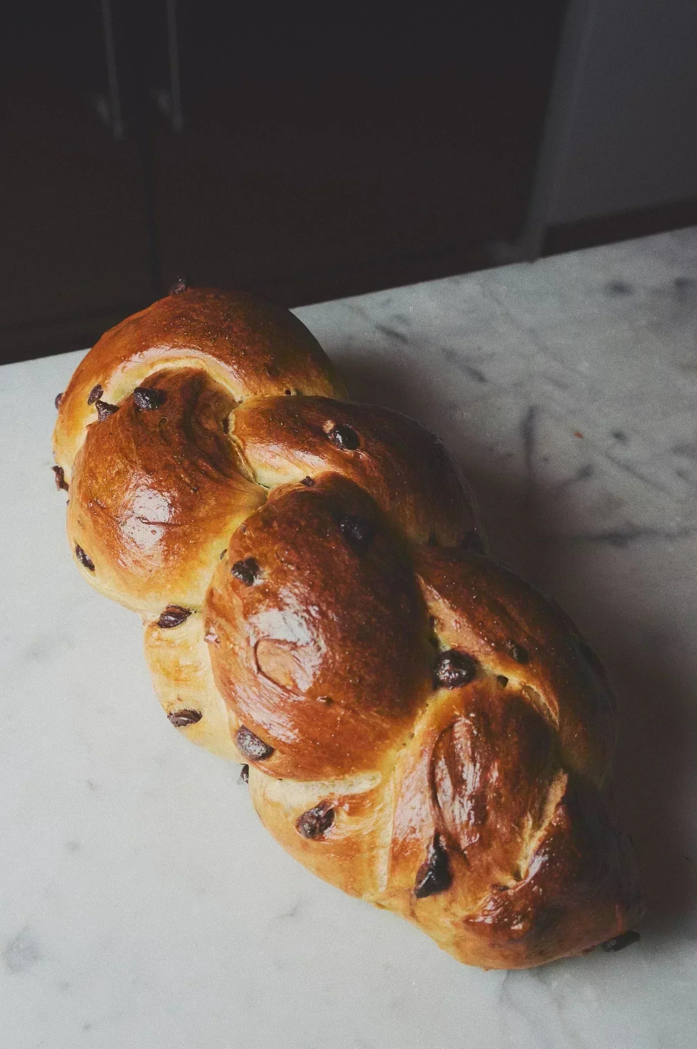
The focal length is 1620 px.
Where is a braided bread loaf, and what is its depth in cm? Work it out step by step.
Location: (347, 631)
Edge pixels: (111, 333), (589, 946)
Apparent span = sqrt((589 - 111)^2 + (946 - 333)^2) = 777 px
Physical span: about 22.5 cm
Depth = focal length * physical span / apparent span = 1620 * 22.5 / 777 = 46.9 cm
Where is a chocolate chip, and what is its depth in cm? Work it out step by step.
Location: (434, 872)
Edge pixels: (421, 899), (439, 837)
Apparent span = sqrt((439 - 421)^2 + (899 - 837)^2) = 65 px
Physical span: about 1.8 cm
Depth = focal length * physical span / apparent span = 1620 * 1.8 / 65 = 44.9 cm
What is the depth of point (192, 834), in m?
0.52
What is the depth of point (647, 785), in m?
0.53
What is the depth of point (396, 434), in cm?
51.5
